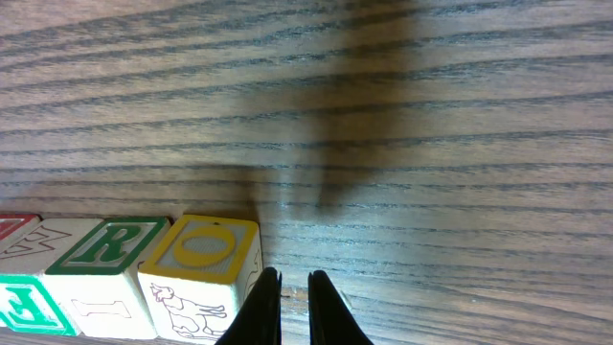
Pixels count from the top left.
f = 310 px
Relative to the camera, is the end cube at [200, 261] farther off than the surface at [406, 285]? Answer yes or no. No.
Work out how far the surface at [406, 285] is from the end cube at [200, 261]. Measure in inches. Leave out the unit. 3.0
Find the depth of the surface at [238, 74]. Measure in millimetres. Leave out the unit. 89
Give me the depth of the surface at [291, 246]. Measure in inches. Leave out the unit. 4.6
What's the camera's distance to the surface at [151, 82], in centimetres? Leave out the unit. 9.4
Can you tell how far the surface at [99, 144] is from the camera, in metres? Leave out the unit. 0.107
